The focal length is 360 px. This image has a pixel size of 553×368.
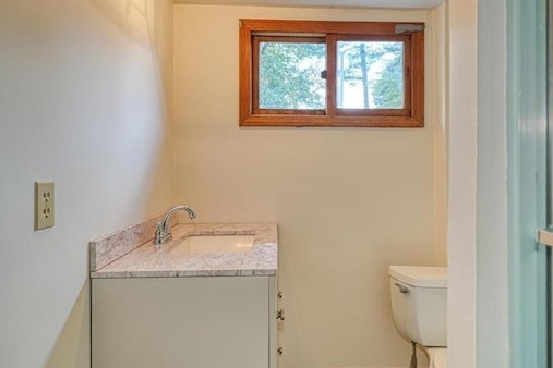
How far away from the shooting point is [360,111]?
216 cm

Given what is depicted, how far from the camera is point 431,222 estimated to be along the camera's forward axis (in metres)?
2.17

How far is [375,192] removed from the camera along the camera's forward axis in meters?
2.16

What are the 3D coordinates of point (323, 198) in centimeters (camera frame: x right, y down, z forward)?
(29, 9, 217)

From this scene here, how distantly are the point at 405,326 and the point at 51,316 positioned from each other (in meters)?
1.62

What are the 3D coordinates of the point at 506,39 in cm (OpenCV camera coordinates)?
(44, -27, 65)

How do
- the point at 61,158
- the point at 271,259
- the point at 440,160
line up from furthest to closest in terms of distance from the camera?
1. the point at 440,160
2. the point at 271,259
3. the point at 61,158

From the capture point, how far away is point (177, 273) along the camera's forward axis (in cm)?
121

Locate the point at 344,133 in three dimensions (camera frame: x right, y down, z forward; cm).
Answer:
(42, -31, 215)

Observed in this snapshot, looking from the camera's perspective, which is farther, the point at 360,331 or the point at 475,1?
the point at 360,331

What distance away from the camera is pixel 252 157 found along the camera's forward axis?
2170 mm

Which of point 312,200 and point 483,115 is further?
point 312,200

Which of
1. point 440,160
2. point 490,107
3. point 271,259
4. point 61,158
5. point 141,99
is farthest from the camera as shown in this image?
point 440,160

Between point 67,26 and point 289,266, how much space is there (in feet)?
5.33

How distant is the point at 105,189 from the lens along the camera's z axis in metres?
1.31

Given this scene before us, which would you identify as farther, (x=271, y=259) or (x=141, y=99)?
(x=141, y=99)

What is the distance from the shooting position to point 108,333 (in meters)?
1.23

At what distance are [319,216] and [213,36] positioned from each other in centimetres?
126

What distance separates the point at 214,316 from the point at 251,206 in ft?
3.32

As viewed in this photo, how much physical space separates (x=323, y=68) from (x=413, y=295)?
1.41m

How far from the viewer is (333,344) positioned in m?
2.18

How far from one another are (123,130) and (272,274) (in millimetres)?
836

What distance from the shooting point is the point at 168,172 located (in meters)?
2.08
